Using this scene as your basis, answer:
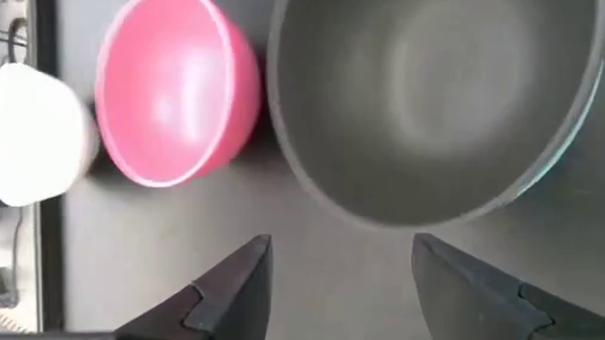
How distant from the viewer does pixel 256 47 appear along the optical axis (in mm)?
342

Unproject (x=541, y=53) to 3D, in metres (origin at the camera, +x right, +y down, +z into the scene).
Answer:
(0.140, -0.068, 0.225)

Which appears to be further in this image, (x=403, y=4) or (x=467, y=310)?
(x=403, y=4)

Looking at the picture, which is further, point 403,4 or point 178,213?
point 178,213

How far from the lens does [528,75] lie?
23.2 centimetres

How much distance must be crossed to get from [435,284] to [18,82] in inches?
20.23

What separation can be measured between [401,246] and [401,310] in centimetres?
4.6

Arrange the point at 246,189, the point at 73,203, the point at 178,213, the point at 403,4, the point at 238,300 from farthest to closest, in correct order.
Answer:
the point at 73,203, the point at 178,213, the point at 246,189, the point at 403,4, the point at 238,300

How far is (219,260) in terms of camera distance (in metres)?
0.367

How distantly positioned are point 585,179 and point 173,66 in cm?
32.2

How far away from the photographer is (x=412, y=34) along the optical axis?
25.1 cm

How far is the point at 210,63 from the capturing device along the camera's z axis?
34.2 centimetres

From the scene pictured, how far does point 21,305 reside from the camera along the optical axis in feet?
7.393

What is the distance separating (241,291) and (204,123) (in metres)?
0.297

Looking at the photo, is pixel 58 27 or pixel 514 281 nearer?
pixel 514 281

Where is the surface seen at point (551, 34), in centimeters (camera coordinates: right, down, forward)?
(13.8, -7.5, 21.5)

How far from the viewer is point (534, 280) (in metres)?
0.232

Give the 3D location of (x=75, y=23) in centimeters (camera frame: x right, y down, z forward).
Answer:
(-28.3, -18.2, 49.2)

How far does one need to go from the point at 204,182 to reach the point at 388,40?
0.216 metres

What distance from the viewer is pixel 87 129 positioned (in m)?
0.411

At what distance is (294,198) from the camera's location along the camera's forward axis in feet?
1.060

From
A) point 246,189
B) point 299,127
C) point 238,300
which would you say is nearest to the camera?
point 238,300

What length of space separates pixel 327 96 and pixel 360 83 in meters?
0.028
